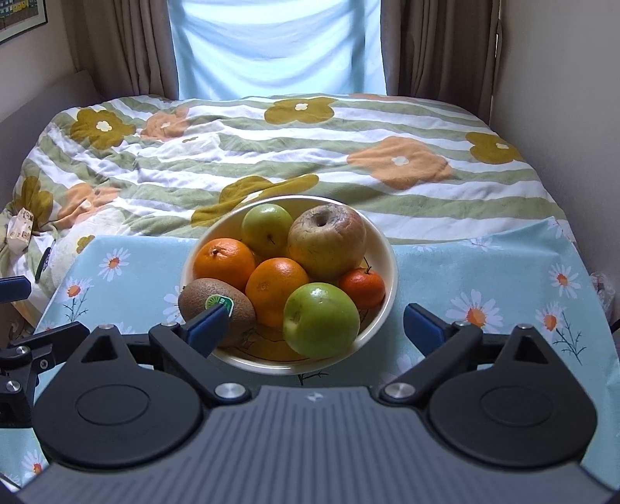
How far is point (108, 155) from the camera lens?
88.8cm

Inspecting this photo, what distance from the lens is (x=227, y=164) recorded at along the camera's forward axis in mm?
824

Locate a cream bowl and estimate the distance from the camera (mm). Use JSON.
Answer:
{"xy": [388, 248], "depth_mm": 267}

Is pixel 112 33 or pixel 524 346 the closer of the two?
pixel 524 346

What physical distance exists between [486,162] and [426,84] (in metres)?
0.686

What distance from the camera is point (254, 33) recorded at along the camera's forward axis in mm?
1192

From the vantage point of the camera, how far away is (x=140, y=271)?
30.7 cm

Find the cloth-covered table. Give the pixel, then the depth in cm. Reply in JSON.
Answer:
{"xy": [484, 267], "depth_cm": 28.6}

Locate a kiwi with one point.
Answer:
(217, 306)

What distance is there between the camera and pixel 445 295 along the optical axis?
26.8cm

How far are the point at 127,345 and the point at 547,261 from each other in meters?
0.415

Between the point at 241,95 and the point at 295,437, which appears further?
the point at 241,95

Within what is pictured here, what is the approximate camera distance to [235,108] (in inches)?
40.91

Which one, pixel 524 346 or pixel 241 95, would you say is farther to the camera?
pixel 241 95

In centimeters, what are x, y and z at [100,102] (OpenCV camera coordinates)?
(-124.4, -79.2, 119.9)

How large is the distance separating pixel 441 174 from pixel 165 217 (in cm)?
72.6

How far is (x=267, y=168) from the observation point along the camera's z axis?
783 mm

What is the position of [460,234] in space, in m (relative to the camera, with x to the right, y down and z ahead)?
(0.311, -0.007, 0.560)

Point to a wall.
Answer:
[561,97]

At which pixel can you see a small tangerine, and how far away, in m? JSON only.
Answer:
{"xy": [364, 288], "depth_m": 0.230}

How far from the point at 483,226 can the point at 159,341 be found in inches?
25.47

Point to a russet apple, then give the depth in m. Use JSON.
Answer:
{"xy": [328, 240], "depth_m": 0.239}

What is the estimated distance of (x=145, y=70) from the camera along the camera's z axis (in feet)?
3.834
